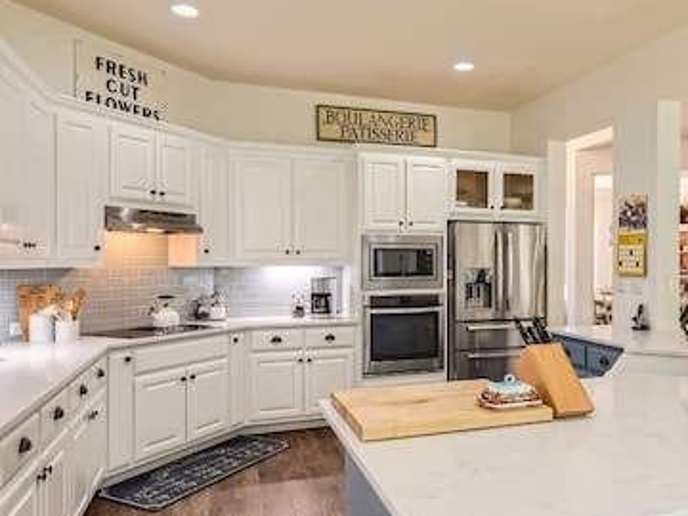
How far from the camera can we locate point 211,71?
4648 mm

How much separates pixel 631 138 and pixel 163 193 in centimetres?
317

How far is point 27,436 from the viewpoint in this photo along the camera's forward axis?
2.19 m

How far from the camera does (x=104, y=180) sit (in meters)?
3.79

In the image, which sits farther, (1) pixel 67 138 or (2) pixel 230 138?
(2) pixel 230 138

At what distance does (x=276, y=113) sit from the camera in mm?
5017

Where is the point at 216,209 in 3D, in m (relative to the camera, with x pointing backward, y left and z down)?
(-4.51, 0.91, -0.36)

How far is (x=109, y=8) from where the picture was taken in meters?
3.58

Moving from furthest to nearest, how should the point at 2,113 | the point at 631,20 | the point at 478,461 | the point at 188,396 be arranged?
the point at 188,396, the point at 631,20, the point at 2,113, the point at 478,461

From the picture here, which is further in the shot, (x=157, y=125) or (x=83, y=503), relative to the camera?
(x=157, y=125)

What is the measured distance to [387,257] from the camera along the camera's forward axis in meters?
4.61

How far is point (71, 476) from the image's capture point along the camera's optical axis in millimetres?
2834

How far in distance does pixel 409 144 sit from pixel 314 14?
196cm

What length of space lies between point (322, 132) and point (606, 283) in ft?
20.3

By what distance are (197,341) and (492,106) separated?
3287 mm

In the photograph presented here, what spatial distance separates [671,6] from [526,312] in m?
2.49

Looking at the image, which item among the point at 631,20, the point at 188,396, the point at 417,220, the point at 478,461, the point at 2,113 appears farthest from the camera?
the point at 417,220

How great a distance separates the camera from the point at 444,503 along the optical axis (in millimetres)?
1147

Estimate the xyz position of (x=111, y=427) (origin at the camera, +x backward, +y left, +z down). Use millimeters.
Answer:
(-3488, 1282, 952)

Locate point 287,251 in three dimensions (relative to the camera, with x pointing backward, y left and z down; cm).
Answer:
(-469, 42, -5)

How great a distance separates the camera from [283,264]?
4.69m

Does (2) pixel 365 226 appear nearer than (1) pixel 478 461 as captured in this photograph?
No

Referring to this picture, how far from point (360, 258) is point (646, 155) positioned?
2164 millimetres
